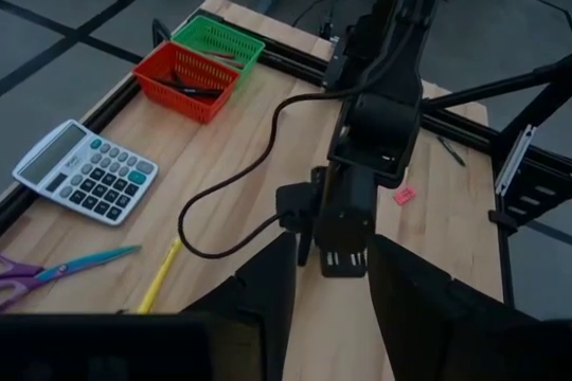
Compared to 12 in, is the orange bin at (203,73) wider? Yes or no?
No
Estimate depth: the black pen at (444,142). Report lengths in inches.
I'd estimate 30.1 in.
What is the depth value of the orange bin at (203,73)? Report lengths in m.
0.651 m.
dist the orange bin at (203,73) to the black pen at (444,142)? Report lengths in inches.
roughly 20.8 in
